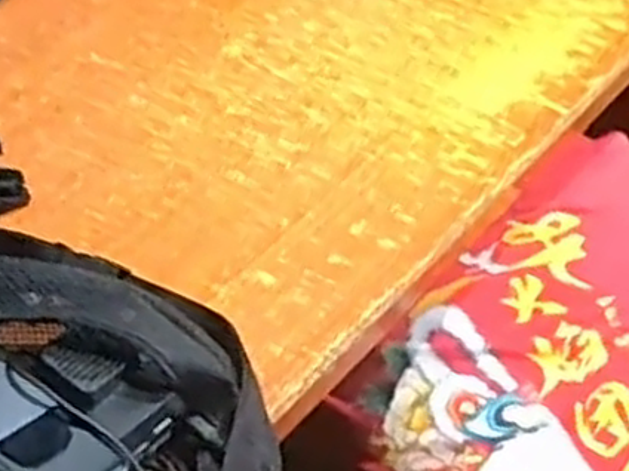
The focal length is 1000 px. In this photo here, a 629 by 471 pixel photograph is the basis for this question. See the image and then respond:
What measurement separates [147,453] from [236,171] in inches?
9.64

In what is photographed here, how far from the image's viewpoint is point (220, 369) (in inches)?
21.22

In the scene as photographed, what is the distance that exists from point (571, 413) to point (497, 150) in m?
0.190

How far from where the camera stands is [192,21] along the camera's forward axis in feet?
2.746

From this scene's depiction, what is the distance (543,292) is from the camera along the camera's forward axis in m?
0.723

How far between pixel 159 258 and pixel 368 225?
0.457ft

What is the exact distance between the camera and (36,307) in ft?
1.819

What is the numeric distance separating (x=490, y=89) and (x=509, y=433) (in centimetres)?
25.7

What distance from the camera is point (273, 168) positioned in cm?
71.1

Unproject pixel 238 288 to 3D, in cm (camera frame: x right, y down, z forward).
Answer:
(-4.9, 3.4, 63.4)

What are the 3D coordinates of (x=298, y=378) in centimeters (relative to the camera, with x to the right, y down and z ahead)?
(-0.9, 8.4, 58.3)

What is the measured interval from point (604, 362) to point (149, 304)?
0.309 meters

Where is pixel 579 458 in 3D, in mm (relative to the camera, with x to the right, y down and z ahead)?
(164, 141, 641)

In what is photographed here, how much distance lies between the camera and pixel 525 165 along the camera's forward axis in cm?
71.4

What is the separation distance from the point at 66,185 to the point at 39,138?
5.5cm

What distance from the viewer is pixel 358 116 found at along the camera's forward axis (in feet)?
2.460

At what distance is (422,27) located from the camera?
0.827 m

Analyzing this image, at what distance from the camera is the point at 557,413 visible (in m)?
0.661
